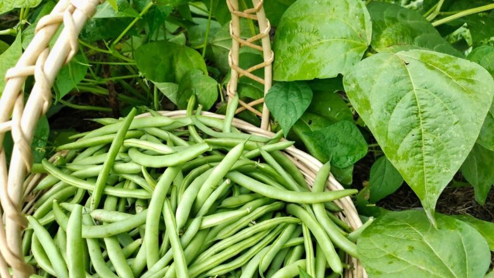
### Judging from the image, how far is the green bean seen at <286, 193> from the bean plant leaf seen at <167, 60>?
It's about 253 millimeters.

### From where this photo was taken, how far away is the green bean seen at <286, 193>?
Estimated at 667 millimeters.

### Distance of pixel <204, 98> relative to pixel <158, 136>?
The distance is about 90 millimeters.

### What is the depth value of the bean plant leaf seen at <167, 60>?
Close to 822 millimeters.

